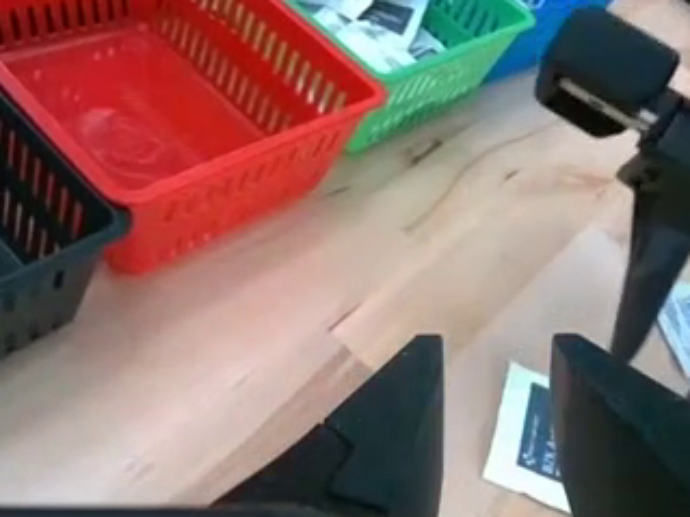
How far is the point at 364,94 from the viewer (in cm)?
26.6

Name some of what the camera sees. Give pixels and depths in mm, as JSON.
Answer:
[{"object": "green bin", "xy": [487, 14], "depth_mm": 341}]

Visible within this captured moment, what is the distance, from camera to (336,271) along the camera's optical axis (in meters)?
0.278

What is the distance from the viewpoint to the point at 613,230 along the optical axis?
0.332 m

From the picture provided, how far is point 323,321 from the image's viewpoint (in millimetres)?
261

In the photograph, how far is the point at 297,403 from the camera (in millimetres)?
237

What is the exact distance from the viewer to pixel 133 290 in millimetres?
252

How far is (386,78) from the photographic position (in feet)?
0.880

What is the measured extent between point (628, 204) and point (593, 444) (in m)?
0.295

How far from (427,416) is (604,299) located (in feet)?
0.808

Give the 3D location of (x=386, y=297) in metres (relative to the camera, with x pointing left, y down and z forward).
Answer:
(-0.017, 0.015, 0.274)

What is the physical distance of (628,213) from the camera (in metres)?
0.344

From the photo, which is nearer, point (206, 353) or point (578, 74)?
point (578, 74)

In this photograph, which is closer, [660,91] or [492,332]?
[660,91]

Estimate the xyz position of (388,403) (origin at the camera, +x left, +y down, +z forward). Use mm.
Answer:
(-5, 16, 80)

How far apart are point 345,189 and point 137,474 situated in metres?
0.146

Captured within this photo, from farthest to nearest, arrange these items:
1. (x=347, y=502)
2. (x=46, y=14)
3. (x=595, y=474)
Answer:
(x=46, y=14)
(x=595, y=474)
(x=347, y=502)

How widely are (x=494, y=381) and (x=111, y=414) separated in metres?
0.131
